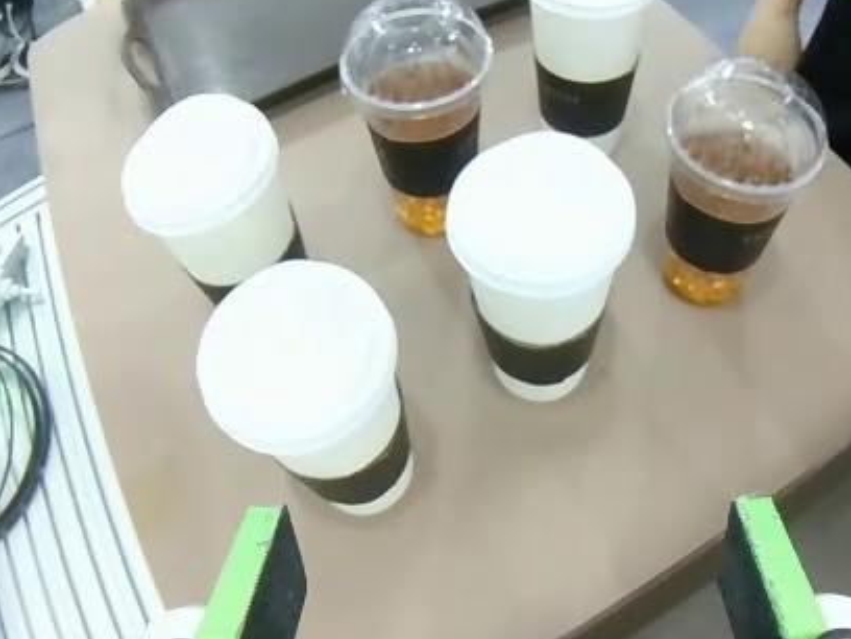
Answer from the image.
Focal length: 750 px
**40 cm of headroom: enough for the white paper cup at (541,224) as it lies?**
yes

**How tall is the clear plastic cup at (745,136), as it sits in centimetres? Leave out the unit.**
17.3

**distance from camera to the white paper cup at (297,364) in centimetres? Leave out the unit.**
30.3

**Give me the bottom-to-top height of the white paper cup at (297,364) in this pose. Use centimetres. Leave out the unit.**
16.8

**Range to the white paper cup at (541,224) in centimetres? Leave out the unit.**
33.7

